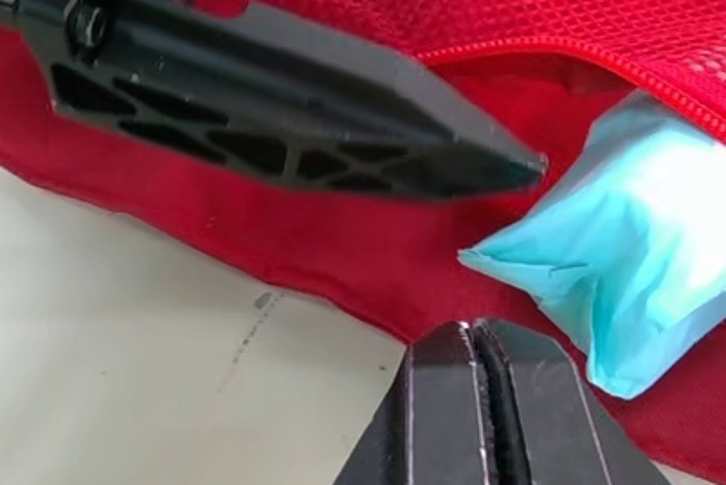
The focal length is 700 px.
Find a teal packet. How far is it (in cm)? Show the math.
Location: (665, 237)
Opposite edges: (573, 167), (721, 321)
Apparent span = sqrt((721 - 573)^2 + (321 - 167)^2) = 214 px
True span ≈ 3.7 cm
Distance from the camera = focal length * true span / apparent span = 700 * 3.7 / 214 = 12.1 cm
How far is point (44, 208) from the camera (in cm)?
15.0
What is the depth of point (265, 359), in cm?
13.6
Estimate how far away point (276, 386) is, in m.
0.133
